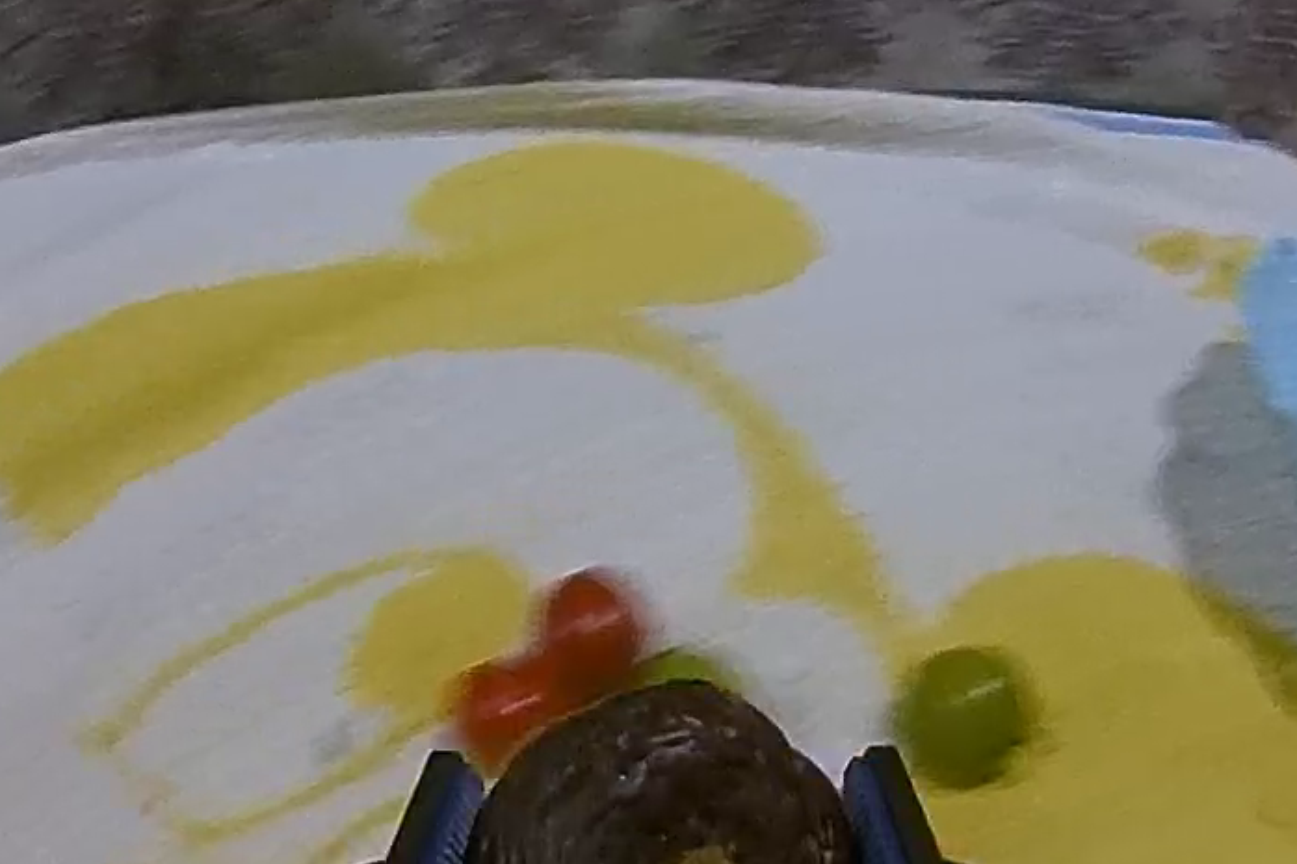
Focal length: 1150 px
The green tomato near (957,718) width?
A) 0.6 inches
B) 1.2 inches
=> B)
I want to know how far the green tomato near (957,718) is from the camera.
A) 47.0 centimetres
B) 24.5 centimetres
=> B)
